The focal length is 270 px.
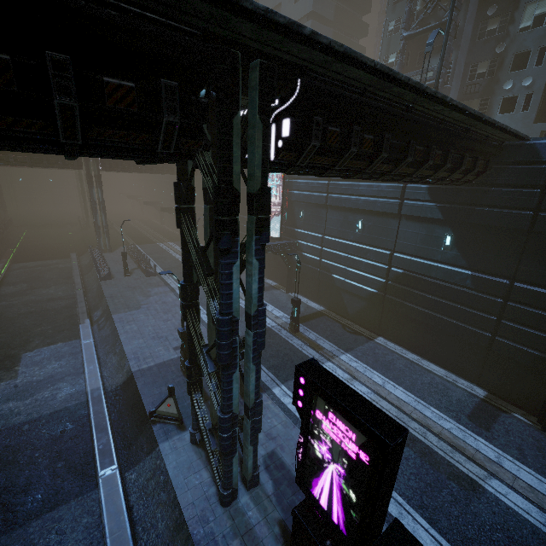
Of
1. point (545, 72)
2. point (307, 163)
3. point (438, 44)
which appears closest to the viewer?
point (307, 163)

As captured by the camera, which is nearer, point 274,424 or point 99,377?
point 274,424

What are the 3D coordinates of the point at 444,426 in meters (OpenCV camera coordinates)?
(7.54, 6.75, 12.03)

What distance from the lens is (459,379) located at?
15.0 metres

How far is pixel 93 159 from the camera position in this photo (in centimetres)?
3403

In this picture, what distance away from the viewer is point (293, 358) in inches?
634

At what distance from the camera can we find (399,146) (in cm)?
805

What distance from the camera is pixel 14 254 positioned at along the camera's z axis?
118ft

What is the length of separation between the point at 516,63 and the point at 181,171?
29483 millimetres

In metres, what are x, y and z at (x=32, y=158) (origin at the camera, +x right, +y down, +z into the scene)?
(-25.22, -12.05, 28.67)

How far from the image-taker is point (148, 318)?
779 inches

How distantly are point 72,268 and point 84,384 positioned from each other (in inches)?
822

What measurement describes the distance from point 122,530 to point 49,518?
3.01 m

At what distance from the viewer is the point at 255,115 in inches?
220

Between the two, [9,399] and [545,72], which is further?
[545,72]

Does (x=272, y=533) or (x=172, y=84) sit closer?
(x=172, y=84)

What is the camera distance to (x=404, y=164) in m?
8.50

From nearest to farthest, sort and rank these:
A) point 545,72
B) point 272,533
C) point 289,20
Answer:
point 289,20 → point 272,533 → point 545,72

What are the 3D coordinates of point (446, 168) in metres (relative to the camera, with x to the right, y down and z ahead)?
(6.38, -3.84, 10.03)

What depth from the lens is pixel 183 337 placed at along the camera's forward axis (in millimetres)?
13797

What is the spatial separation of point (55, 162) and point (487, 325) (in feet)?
135

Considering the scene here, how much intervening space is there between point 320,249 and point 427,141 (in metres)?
13.5

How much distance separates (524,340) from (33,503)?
20.7 metres
